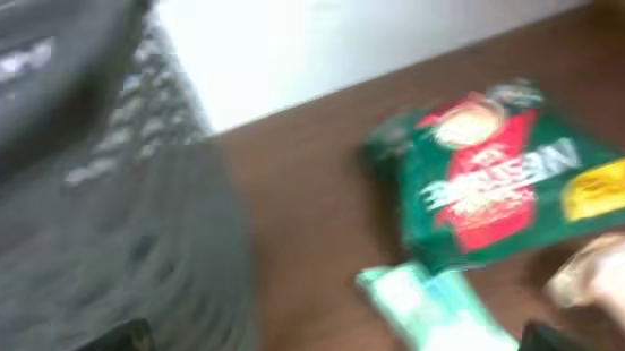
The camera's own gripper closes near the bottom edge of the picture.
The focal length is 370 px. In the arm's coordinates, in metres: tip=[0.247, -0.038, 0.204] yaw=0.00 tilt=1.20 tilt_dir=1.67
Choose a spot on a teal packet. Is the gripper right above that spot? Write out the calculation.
Teal packet: at (443, 330)
Going straight down, the gripper lands: below the image
Error right in the image ≈ 0.032 m
Error up in the image ≈ 0.075 m
Image right, in the arm's axes = (cos(yaw), sin(yaw)) = (cos(0.00), sin(0.00)) = (1.000, 0.000)
Image up, in the arm's axes = (-sin(yaw), cos(yaw)) = (0.000, 1.000)
Move = error right × image right + error up × image up = 0.032 × (1.000, 0.000) + 0.075 × (0.000, 1.000) = (0.032, 0.075) m
Goal = tip + move = (0.247, -0.038) + (0.032, 0.075) = (0.279, 0.037) m
Length of the move = √(0.032² + 0.075²) = 0.082 m
Lined up (within 0.02 m)? 0.082 ≥ 0.02, so no
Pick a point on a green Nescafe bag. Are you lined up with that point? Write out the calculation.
Green Nescafe bag: at (505, 187)
Going straight down, the gripper lands: below the image
Error right in the image ≈ 0.105 m
Error up in the image ≈ 0.186 m
Image right, in the arm's axes = (cos(yaw), sin(yaw)) = (cos(0.00), sin(0.00)) = (1.000, 0.000)
Image up, in the arm's axes = (-sin(yaw), cos(yaw)) = (0.000, 1.000)
Move = error right × image right + error up × image up = 0.105 × (1.000, 0.000) + 0.186 × (0.000, 1.000) = (0.105, 0.186) m
Goal = tip + move = (0.247, -0.038) + (0.105, 0.186) = (0.352, 0.148) m
Length of the move = √(0.105² + 0.186²) = 0.214 m
Lined up (within 0.02 m)? 0.214 ≥ 0.02, so no
